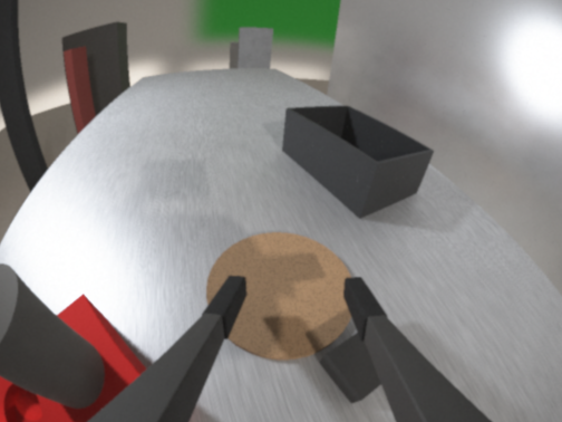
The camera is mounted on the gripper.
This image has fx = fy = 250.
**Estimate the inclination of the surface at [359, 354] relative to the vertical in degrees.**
90°.

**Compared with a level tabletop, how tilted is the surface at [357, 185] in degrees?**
90°.

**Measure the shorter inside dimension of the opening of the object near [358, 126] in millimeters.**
85 mm.

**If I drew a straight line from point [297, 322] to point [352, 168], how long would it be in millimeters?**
123 mm.

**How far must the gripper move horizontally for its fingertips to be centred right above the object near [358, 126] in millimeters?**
174 mm.

